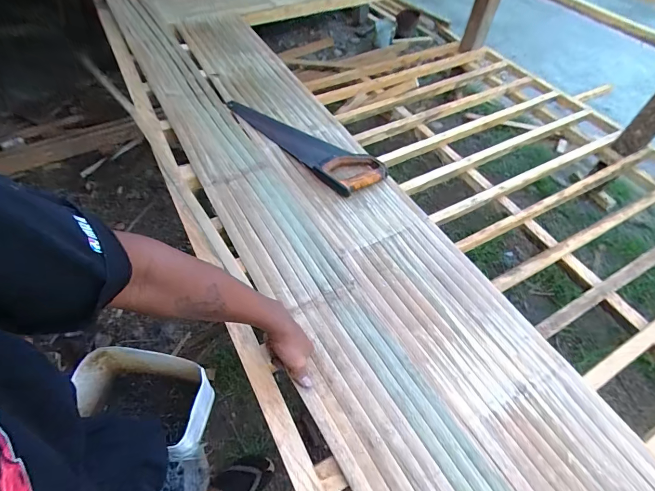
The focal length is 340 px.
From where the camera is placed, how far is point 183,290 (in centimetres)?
36.2

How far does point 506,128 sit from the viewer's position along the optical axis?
7.266ft

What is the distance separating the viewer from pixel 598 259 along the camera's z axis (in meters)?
1.66

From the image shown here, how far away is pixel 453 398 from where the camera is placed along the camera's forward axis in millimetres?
550

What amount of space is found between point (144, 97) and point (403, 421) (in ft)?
3.65

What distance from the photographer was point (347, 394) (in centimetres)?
55.0

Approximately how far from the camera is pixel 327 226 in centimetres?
74.9

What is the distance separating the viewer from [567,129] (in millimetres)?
1820

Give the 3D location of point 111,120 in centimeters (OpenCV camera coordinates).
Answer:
(-128.1, -74.3, 203.2)

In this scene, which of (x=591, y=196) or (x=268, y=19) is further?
(x=591, y=196)

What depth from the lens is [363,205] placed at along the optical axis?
0.79 metres

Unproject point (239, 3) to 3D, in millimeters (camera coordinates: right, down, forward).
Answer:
(-357, -979, 1382)

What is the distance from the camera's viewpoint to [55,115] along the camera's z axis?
2203 mm

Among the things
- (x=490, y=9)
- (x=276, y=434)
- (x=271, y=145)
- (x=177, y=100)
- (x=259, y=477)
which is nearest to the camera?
(x=276, y=434)

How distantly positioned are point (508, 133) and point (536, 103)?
0.39 m

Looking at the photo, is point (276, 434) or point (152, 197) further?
point (152, 197)

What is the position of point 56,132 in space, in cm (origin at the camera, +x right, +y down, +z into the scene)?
(-172.3, -71.8, 217.3)

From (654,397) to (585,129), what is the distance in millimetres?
1374

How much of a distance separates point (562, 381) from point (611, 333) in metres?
1.12

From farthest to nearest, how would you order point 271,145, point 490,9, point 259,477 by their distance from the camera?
1. point 490,9
2. point 259,477
3. point 271,145

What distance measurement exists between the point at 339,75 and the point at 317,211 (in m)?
1.50

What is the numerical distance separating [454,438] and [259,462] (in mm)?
879

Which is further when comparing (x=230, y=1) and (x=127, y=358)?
(x=230, y=1)
